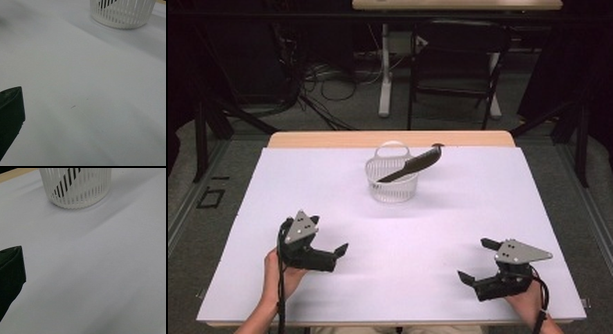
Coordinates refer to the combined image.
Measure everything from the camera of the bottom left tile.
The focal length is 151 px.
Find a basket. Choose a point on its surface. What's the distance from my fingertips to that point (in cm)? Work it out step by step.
Where the fingertips would meet: at (101, 253), depth: about 11.2 cm
Basket: at (76, 187), depth: about 22.7 cm
Ahead = object depth - fingertip depth = 22.7 - 11.2 = 11.5 cm
Right of the fingertips: about -2.7 cm
Down from the fingertips: about -9.9 cm
Total distance = sqrt(ahead^2 + right^2 + down^2) = sqrt(11.5^2 + (-2.7)^2 + (-9.9)^2) = 15.4 cm
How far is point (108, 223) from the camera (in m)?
0.24
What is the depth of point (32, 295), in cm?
16.6
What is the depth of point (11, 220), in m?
0.25
